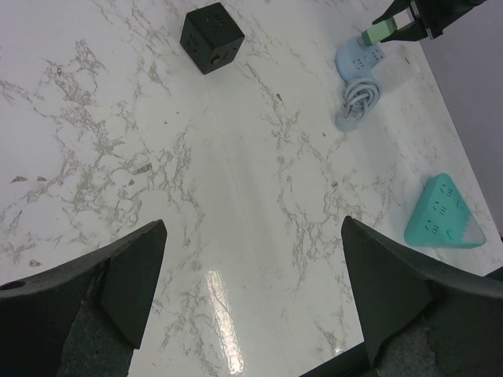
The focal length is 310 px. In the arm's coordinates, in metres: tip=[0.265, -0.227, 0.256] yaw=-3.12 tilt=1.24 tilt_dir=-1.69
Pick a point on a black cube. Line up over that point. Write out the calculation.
Black cube: pixel (212, 38)
Spot straight below the gripper: (176, 268)
Offset right in the picture ≈ 0.012 m
Offset up in the picture ≈ 0.284 m
Picture right, in the arm's axes = (cos(yaw), sin(yaw)) = (cos(-3.12), sin(-3.12)) = (-1.000, -0.022)
Picture up, in the arm's axes = (-sin(yaw), cos(yaw)) = (0.022, -1.000)
Move = offset right × picture right + offset up × picture up = 0.012 × (-1.000, -0.022) + 0.284 × (0.022, -1.000) = (-0.006, -0.284) m
Target = tip + move = (0.265, -0.227) + (-0.006, -0.284) = (0.259, -0.511) m
Distance to move = √((-0.006)² + (-0.284)²) = 0.284 m
Lined up before the move (within 0.02 m)? 0.284 ≥ 0.02, so no
